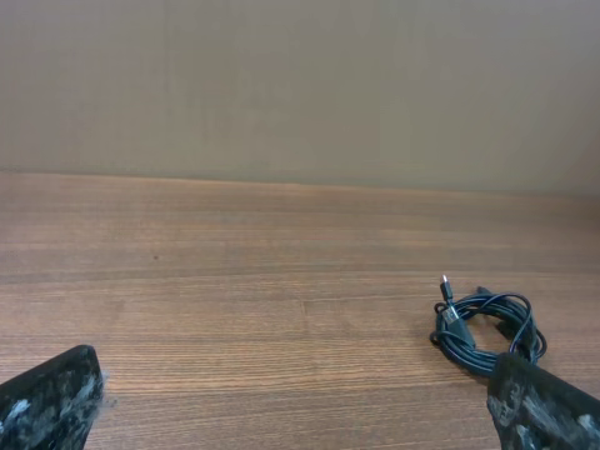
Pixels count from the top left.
camera to point <553, 395> distance pls 7.3 centimeters
camera to point <115, 298> distance pls 36.2 centimeters
camera to point <54, 23> distance pls 49.8 centimeters
camera to point <369, 45> distance pls 56.8 centimeters
camera to the plain beige wall @ <300, 75> distance pls 57.5 centimeters
camera to point <163, 266> distance pls 41.0 centimeters
Checking: how far is point <303, 205> from my camera right now? 57.1 centimeters
distance camera point <210, 33> 53.2 centimeters
